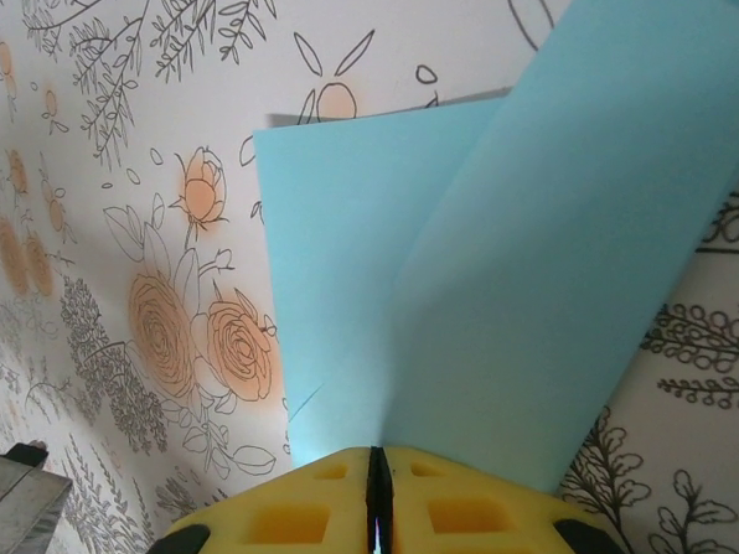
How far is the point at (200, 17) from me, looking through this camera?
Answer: 10.1 cm
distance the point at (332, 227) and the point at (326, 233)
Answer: 0.2 cm
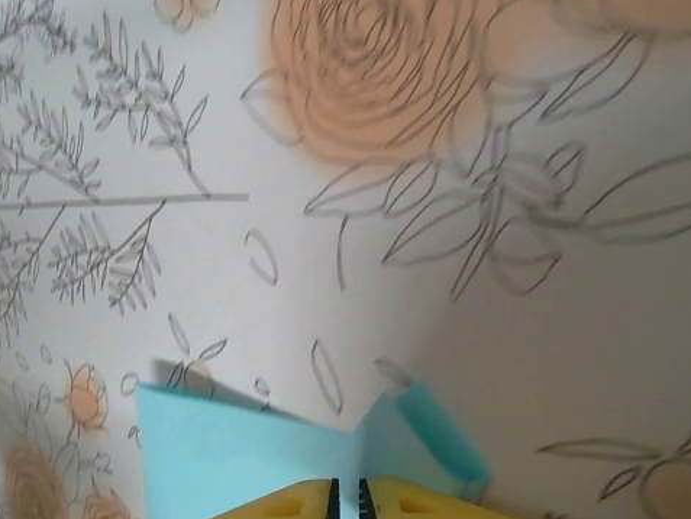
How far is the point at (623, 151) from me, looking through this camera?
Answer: 6.8 cm
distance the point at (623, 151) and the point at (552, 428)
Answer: 3.7 cm
